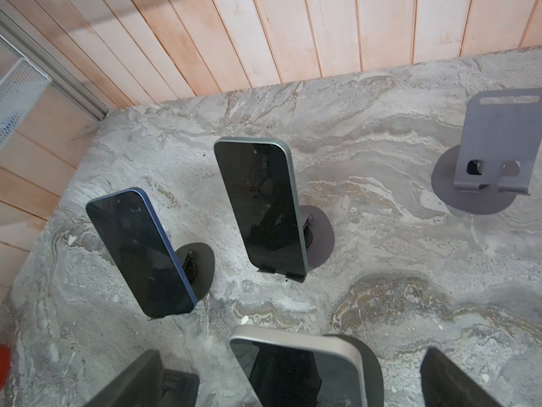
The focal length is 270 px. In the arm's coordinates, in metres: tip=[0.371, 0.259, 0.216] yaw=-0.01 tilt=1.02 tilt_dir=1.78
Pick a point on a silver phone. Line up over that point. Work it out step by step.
Silver phone: pixel (302, 371)
Where the gripper would land: (323, 368)
Offset right in the picture ~ -0.014 m
Offset up in the picture ~ -0.001 m
Picture right, in the arm's axes = (cos(yaw), sin(yaw)) = (cos(-0.01), sin(-0.01)) = (1.000, -0.010)
Picture up, in the arm's axes = (-sin(yaw), cos(yaw)) = (0.010, 1.000)
Move = offset right * picture right + offset up * picture up = -0.014 * (1.000, -0.010) + (-0.001) * (0.010, 1.000) = (-0.014, -0.001) m
Goal = tip + move = (0.371, 0.259) + (-0.014, -0.001) = (0.357, 0.258) m
Length of the move = sqrt((-0.014)**2 + (-0.001)**2) = 0.014 m
Already lined up (within 0.02 m)? 0.014 < 0.02, so yes
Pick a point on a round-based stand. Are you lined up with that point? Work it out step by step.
Round-based stand: pixel (195, 256)
Where the gripper would land: (323, 368)
Offset right in the picture ~ -0.216 m
Offset up in the picture ~ 0.132 m
Picture right, in the arm's axes = (cos(yaw), sin(yaw)) = (cos(-0.01), sin(-0.01)) = (1.000, -0.010)
Picture up, in the arm's axes = (-sin(yaw), cos(yaw)) = (0.010, 1.000)
Move = offset right * picture right + offset up * picture up = -0.216 * (1.000, -0.010) + 0.132 * (0.010, 1.000) = (-0.215, 0.134) m
Goal = tip + move = (0.371, 0.259) + (-0.215, 0.134) = (0.156, 0.393) m
Length of the move = sqrt((-0.215)**2 + 0.134**2) = 0.253 m
Lined up (within 0.02 m)? 0.253 >= 0.02, so no
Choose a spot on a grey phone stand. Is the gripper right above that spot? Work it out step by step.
Grey phone stand: pixel (483, 171)
Where the gripper would land: (323, 368)
Offset right in the picture ~ 0.134 m
Offset up in the picture ~ 0.154 m
Picture right, in the arm's axes = (cos(yaw), sin(yaw)) = (cos(-0.01), sin(-0.01)) = (1.000, -0.010)
Picture up, in the arm's axes = (-sin(yaw), cos(yaw)) = (0.010, 1.000)
Move = offset right * picture right + offset up * picture up = 0.134 * (1.000, -0.010) + 0.154 * (0.010, 1.000) = (0.136, 0.153) m
Goal = tip + move = (0.371, 0.259) + (0.136, 0.153) = (0.507, 0.412) m
Length of the move = sqrt(0.136**2 + 0.153**2) = 0.205 m
Lined up (within 0.02 m)? 0.205 >= 0.02, so no
